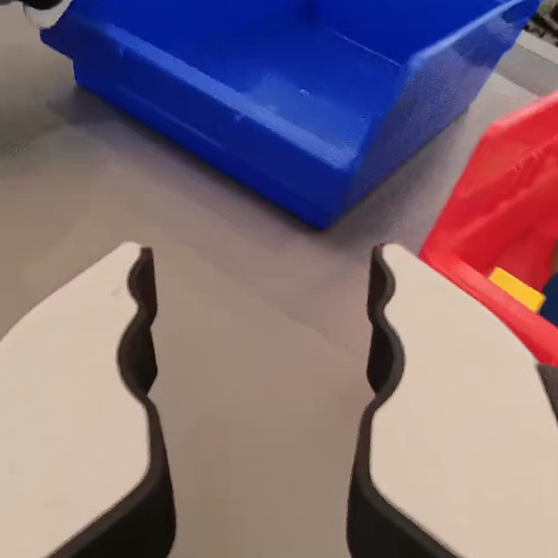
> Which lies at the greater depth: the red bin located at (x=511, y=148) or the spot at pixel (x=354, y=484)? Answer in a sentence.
Measured from the camera, the farther of the red bin located at (x=511, y=148) and the spot at pixel (x=354, y=484) is the red bin located at (x=511, y=148).
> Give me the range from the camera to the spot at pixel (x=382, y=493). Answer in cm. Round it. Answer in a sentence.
The spot at pixel (x=382, y=493) is at a depth of 7 centimeters.
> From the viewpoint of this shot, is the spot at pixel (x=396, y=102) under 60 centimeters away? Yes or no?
Yes.
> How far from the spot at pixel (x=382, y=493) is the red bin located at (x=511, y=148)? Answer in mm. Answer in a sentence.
The 3D distance between the red bin located at (x=511, y=148) and the spot at pixel (x=382, y=493) comes to 198 millimeters.
